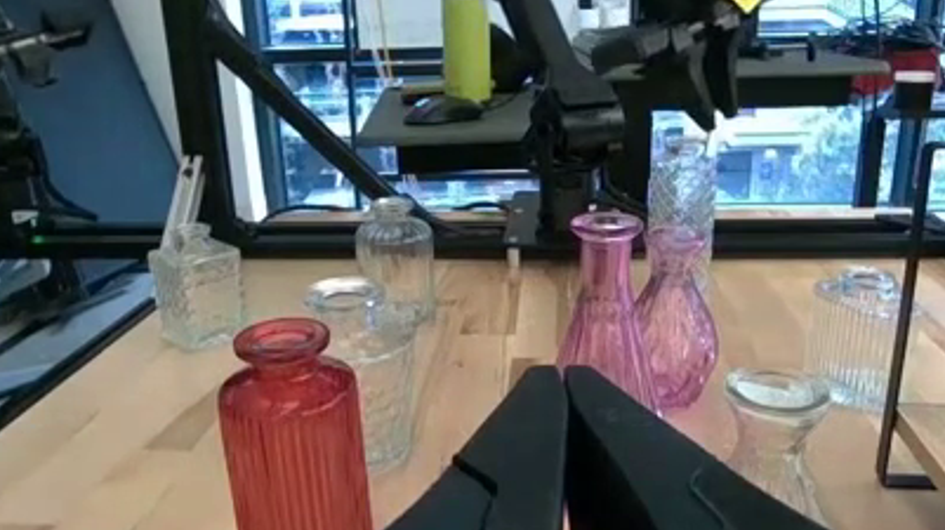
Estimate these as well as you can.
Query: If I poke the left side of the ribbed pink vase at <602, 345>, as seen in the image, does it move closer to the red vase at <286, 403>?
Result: No.
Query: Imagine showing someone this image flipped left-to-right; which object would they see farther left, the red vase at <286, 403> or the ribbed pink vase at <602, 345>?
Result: The ribbed pink vase.
